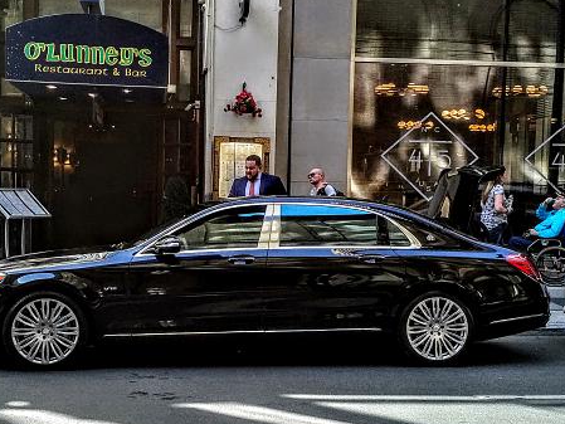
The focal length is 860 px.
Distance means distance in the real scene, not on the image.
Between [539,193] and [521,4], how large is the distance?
131 inches

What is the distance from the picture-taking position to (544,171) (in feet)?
50.1

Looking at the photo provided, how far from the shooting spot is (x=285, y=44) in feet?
48.1

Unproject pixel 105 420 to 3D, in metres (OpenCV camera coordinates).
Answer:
(-1.25, 1.48, 6.00)

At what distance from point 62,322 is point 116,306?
0.51m

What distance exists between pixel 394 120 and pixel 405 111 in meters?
0.25

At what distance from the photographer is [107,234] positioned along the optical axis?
16.2m

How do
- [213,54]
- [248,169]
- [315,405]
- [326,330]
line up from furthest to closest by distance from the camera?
[213,54] > [248,169] > [326,330] > [315,405]

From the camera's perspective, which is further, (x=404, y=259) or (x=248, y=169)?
(x=248, y=169)

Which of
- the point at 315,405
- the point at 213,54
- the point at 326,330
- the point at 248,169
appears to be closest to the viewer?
the point at 315,405

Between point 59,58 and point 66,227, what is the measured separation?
176 inches

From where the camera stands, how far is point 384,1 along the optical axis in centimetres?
1504

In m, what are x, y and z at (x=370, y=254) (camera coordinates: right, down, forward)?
(0.83, 0.41, 8.19)

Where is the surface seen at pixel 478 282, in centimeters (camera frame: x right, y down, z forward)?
(187, 67, 827)

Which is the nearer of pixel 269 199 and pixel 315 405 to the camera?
pixel 315 405

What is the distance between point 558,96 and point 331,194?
542 cm

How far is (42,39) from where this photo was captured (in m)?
12.1

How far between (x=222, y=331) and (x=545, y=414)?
9.67ft

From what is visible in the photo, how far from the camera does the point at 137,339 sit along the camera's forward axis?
25.7ft

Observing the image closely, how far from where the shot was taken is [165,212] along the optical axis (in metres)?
13.5

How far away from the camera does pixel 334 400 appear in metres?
6.71

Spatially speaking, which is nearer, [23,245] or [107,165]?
[23,245]

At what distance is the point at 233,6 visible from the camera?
14289 mm
